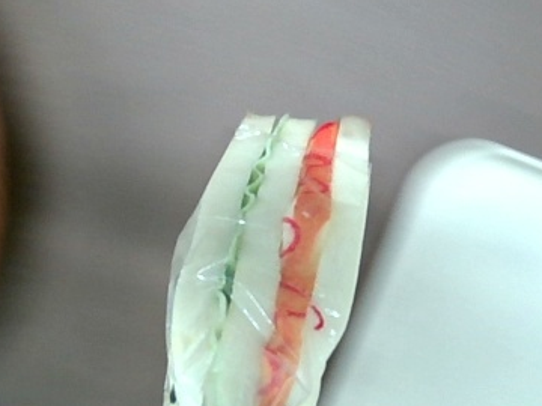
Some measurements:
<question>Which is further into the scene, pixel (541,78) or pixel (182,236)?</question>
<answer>pixel (541,78)</answer>
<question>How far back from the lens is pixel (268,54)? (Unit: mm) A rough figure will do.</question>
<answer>~280 mm</answer>
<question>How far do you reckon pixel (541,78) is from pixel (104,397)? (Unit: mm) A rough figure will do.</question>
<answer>~274 mm</answer>
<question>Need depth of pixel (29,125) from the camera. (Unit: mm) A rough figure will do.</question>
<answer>~286 mm</answer>
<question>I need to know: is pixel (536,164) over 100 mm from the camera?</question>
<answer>yes</answer>
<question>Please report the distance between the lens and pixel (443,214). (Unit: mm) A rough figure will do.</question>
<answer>~286 mm</answer>
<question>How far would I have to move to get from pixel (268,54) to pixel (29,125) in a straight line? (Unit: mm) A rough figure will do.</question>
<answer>~120 mm</answer>
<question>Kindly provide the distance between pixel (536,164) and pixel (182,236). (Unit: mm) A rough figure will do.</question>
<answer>~190 mm</answer>
